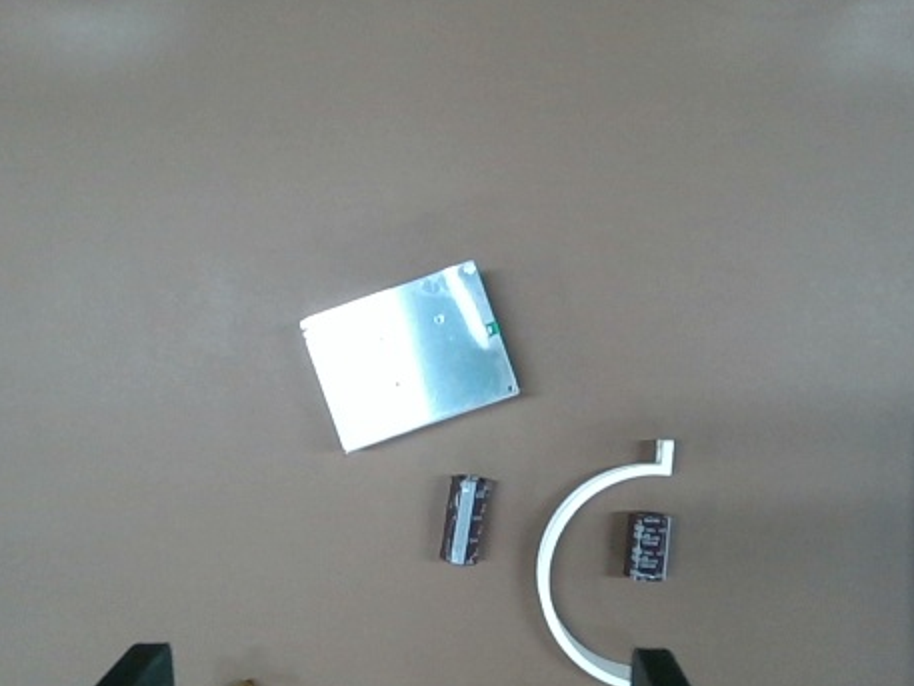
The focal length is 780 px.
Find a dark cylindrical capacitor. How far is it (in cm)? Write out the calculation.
Position in the image: (469, 493)
Endpoints: (456, 562), (474, 476)
Size in pixels = sqrt((474 - 456)^2 + (562 - 476)^2) = 88 px
True size: about 6.4 cm
Depth = focal length * true size / size in pixels = 780 * 6.4 / 88 = 56.7 cm
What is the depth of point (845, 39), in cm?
56.5
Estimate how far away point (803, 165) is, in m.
0.568
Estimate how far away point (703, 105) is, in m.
0.570
